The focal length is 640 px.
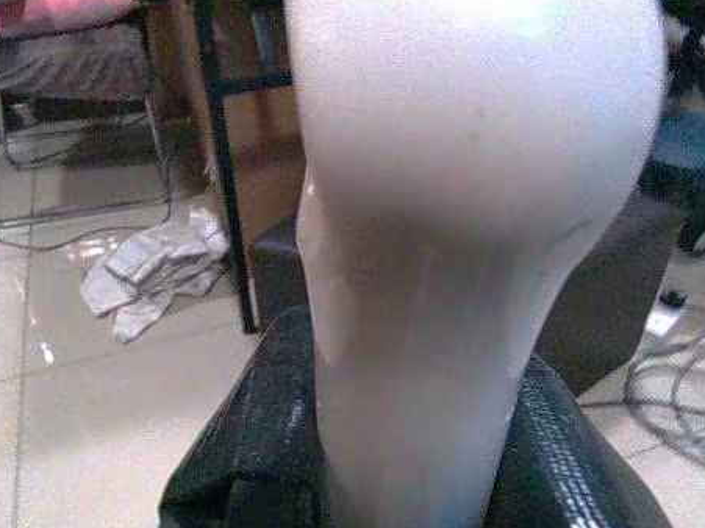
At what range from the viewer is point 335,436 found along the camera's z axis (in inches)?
2.41

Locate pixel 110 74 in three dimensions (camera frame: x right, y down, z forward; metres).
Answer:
(-0.523, -0.410, 1.381)

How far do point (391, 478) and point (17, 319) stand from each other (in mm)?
1316

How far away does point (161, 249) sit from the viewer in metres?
1.221

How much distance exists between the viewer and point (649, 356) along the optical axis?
3.584 ft

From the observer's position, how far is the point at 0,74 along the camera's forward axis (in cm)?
132.1

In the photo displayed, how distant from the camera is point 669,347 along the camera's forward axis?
43.62 inches

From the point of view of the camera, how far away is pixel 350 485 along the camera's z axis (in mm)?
62

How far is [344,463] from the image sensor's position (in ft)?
0.202

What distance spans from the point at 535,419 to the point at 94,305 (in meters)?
1.272

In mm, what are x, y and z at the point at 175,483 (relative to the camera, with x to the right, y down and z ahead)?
(-18, 22, 62)

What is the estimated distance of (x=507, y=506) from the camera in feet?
0.206

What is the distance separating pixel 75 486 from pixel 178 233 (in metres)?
0.543

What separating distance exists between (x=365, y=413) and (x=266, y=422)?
11 millimetres

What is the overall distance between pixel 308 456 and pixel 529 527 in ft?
0.070

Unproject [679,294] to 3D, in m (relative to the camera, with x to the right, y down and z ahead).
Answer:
(0.597, 0.056, 1.177)

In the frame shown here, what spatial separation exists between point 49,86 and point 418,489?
150.9 cm

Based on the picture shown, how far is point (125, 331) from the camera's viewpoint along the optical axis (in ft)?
3.826
